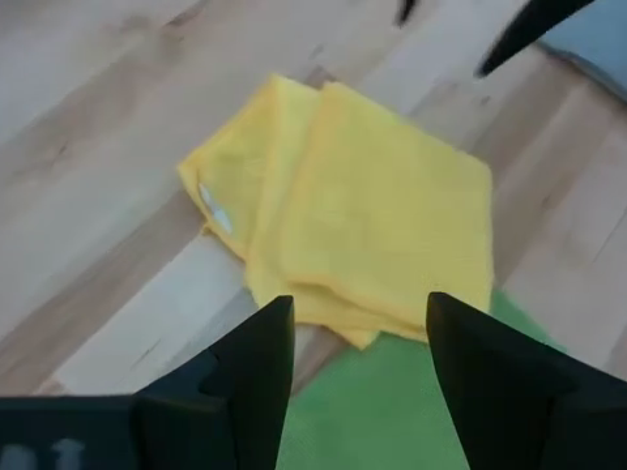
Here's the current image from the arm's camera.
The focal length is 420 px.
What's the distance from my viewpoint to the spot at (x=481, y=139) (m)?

0.322 m.

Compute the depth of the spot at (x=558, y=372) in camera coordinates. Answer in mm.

63 mm.

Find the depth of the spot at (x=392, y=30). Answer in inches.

13.3 in.

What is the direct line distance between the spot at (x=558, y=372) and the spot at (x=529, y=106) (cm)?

33.1 cm.

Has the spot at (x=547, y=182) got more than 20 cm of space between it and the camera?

Yes.

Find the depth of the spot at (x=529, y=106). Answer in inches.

13.3 in.

